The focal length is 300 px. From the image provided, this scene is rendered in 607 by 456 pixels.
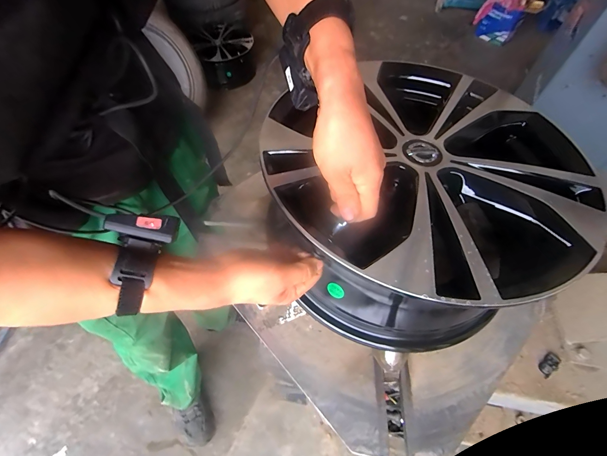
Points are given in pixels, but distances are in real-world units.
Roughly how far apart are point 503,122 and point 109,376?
1285 millimetres

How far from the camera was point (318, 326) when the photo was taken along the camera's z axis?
469 mm

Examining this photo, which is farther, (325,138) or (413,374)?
(413,374)

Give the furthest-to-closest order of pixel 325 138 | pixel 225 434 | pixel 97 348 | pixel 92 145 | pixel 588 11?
pixel 588 11
pixel 97 348
pixel 225 434
pixel 92 145
pixel 325 138

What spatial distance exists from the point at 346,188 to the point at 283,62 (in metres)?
0.17

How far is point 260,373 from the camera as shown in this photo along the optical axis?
1.00m

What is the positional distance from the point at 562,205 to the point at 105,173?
59.2 cm

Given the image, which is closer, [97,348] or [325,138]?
[325,138]

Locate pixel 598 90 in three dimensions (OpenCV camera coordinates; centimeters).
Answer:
(112.5, -52.7, 115.1)

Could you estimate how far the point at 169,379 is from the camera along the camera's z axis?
825mm

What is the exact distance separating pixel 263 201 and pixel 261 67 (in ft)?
5.31

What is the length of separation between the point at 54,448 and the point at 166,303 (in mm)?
1027

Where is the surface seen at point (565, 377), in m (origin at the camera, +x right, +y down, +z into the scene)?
(0.522, 0.297, 0.602)

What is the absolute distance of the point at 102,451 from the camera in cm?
91.5

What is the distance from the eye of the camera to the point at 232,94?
1839mm

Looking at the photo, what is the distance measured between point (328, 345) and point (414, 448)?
165 mm

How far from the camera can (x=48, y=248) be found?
0.27m

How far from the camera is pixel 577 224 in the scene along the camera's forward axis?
1.097 feet

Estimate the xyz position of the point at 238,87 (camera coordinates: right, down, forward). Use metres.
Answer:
(-0.408, -0.871, 1.869)

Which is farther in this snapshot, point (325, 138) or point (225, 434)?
point (225, 434)

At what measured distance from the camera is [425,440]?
39.7 centimetres

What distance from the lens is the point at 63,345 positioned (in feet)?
3.49

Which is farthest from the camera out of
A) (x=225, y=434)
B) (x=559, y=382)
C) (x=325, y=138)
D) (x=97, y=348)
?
(x=97, y=348)
